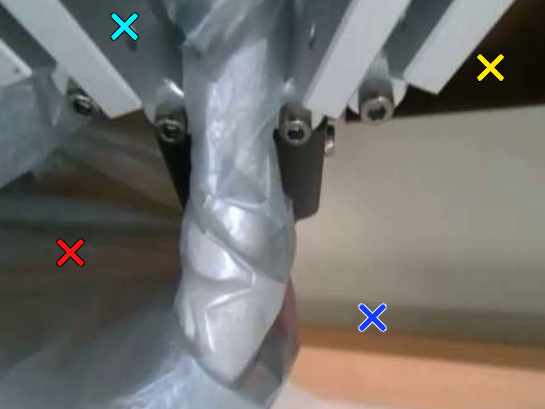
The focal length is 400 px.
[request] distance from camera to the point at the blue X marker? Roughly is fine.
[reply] 29 cm
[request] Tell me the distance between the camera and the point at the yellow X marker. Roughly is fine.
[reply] 59 cm
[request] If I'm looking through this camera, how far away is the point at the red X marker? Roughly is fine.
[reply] 16 cm
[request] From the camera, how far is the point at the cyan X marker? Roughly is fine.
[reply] 9 cm
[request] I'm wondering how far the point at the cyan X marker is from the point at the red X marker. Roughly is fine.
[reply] 10 cm
